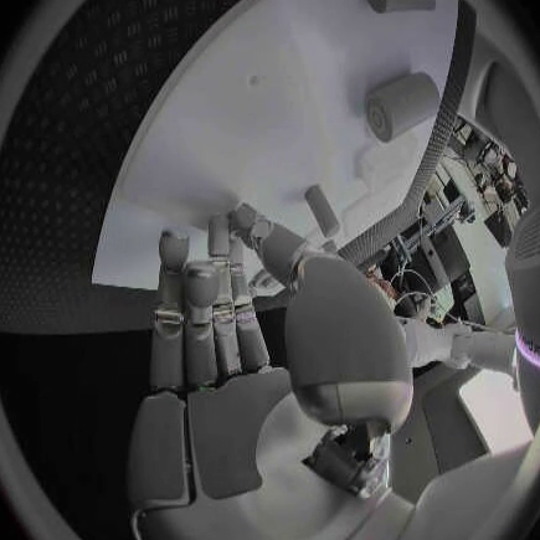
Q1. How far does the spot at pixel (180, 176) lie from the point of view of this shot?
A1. It's roughly 8.4 cm from the lens.

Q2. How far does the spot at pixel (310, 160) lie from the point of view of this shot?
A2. It's roughly 12.1 cm from the lens.

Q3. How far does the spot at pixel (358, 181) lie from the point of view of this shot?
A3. It's roughly 17.5 cm from the lens.

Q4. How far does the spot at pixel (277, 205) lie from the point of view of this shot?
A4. It's roughly 14.7 cm from the lens.

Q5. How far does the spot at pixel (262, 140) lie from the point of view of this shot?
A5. It's roughly 9.1 cm from the lens.

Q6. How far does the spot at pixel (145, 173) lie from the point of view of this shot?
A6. It's roughly 7.1 cm from the lens.

